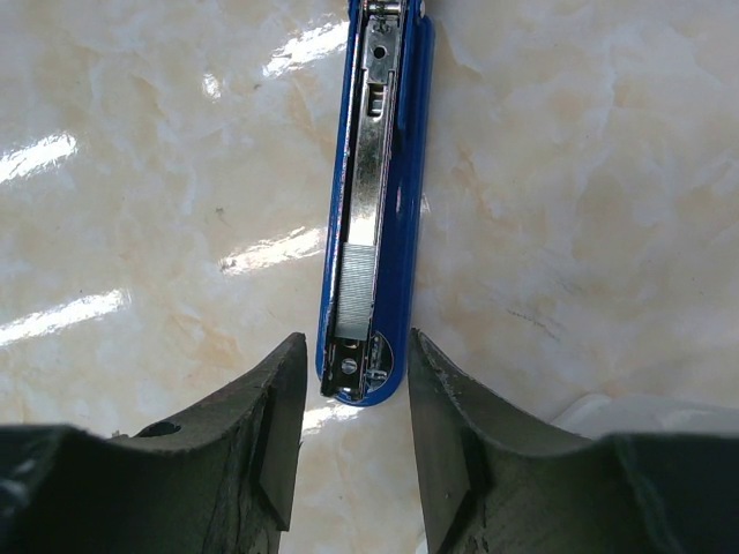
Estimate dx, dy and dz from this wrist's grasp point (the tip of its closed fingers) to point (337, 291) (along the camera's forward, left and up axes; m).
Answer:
(0.011, 0.007, 0.016)

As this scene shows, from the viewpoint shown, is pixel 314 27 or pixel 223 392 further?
pixel 314 27

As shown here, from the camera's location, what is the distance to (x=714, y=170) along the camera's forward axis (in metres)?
0.161

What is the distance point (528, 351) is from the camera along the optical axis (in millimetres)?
178

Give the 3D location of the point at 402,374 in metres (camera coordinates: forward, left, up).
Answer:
(0.185, -0.013, -0.038)

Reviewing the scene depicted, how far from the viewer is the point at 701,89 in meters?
0.159

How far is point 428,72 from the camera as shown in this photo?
170mm

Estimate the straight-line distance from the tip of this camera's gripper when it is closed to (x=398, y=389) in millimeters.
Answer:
50

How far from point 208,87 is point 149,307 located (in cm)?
10.0

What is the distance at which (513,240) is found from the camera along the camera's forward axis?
0.175 metres

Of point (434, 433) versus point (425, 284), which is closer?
point (434, 433)

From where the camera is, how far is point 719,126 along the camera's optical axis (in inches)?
6.25

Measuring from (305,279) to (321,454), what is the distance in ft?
0.252

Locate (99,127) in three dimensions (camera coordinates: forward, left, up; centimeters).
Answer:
(19.9, 12.0, 6.8)

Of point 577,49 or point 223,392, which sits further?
point 577,49

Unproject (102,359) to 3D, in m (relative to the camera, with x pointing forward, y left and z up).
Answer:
(0.211, 0.126, -0.037)

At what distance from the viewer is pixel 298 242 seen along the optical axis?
0.621 ft

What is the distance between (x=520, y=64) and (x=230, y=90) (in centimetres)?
11.6

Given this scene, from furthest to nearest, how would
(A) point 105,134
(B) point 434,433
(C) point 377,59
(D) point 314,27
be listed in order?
(A) point 105,134
(D) point 314,27
(C) point 377,59
(B) point 434,433

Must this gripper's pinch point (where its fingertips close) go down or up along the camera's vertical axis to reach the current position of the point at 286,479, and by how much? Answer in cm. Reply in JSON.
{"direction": "down", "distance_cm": 2.6}

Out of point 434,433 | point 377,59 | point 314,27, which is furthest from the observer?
point 314,27

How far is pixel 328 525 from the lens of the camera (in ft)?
0.658

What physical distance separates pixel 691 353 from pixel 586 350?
3.7 cm

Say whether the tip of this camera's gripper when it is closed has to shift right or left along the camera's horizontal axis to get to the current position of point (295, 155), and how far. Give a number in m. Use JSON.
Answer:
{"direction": "left", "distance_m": 0.027}

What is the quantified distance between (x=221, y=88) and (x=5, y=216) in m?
0.124

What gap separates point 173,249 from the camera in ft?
0.654

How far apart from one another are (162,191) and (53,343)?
9.4 cm
